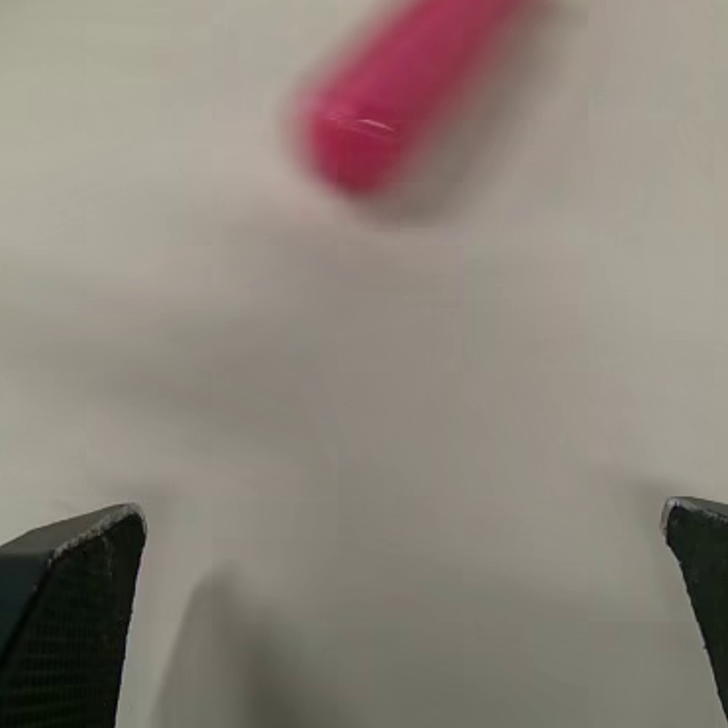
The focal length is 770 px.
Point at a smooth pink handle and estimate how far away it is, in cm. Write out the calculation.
Position in the image: (369, 116)
Edges: (369, 40), (450, 103)
Apparent size = √((450 − 369)² + (103 − 40)²) = 103 px
True size ≈ 1.8 cm
Distance from the camera = focal length × true size / apparent size = 770 × 1.8 / 103 = 13.5 cm
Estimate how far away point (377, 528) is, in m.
0.108
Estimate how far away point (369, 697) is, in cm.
9.6
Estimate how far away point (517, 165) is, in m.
0.140
